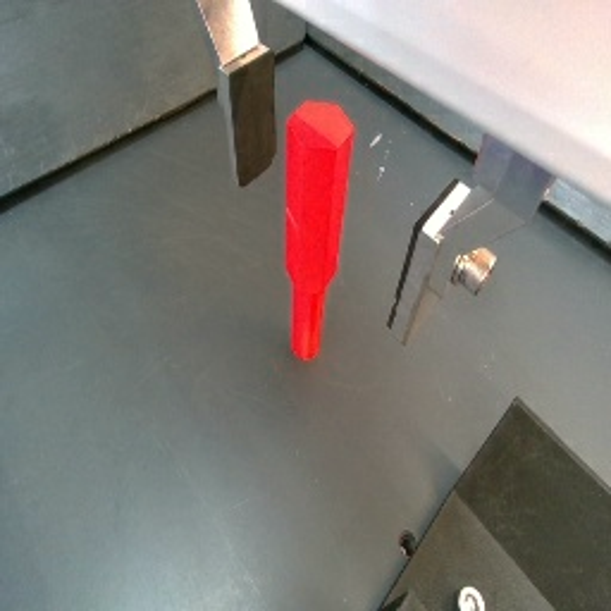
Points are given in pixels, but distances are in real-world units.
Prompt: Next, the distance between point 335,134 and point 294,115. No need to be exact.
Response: about 15 mm

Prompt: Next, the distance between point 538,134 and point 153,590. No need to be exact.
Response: about 167 mm

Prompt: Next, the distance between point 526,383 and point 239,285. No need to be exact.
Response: about 163 mm

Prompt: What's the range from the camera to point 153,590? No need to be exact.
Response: about 146 mm

